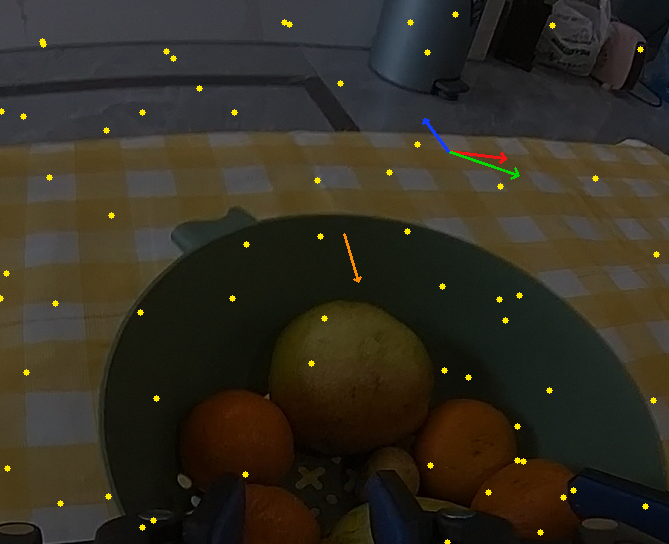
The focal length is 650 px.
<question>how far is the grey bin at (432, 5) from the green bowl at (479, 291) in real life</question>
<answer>About 54.0 inches.</answer>
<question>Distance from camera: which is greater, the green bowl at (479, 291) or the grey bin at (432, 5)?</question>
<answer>The grey bin.</answer>
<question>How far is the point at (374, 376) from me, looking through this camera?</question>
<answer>About 9.6 inches.</answer>
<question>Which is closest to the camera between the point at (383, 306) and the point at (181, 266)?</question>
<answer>The point at (181, 266).</answer>
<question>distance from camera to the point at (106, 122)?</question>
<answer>About 47.8 inches.</answer>
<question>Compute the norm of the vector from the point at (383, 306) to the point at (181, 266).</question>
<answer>About 3.8 inches.</answer>
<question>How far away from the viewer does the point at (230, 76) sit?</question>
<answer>About 57.5 inches.</answer>
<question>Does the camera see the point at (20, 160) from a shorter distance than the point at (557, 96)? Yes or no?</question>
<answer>Yes.</answer>
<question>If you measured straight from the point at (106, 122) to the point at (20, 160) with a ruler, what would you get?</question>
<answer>About 35.2 inches.</answer>
